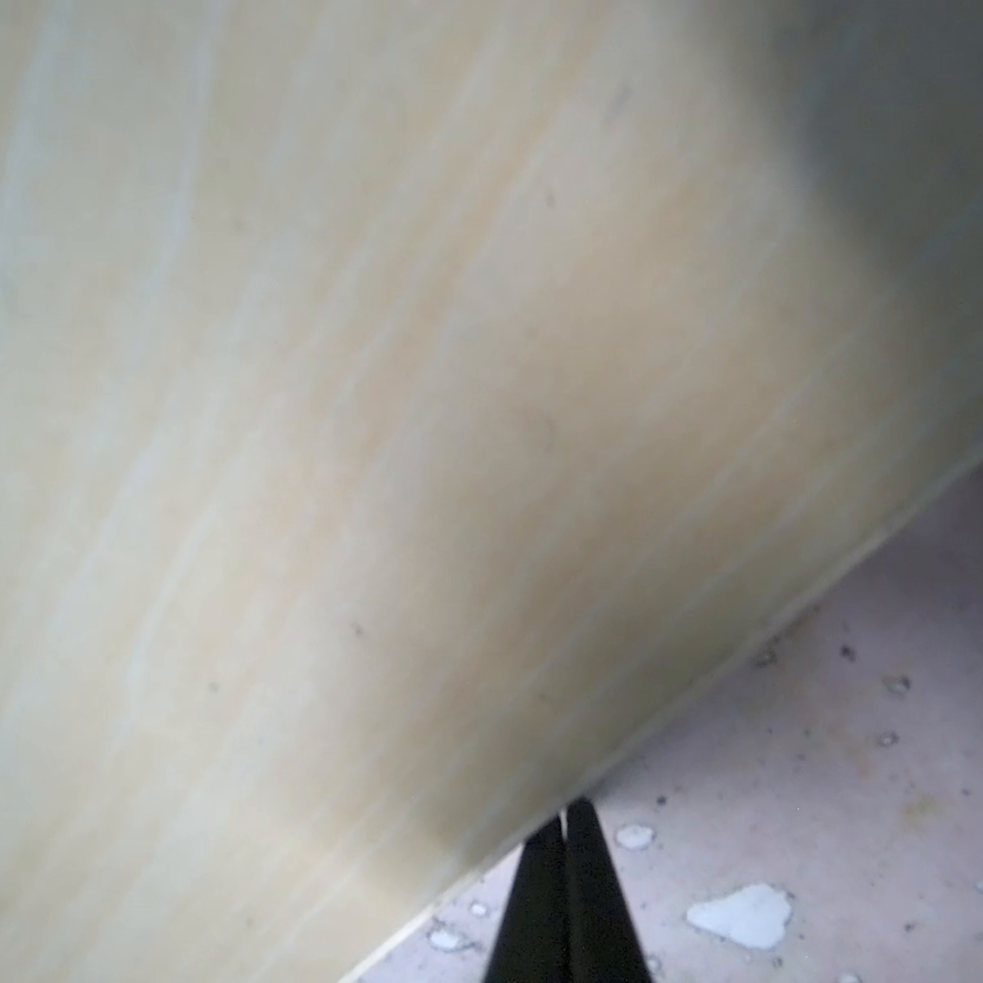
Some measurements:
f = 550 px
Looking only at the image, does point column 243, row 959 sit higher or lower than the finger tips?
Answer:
Lower.
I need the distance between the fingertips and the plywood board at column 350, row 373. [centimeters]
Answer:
About 7.7 cm.
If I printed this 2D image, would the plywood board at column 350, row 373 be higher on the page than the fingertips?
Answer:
Yes.
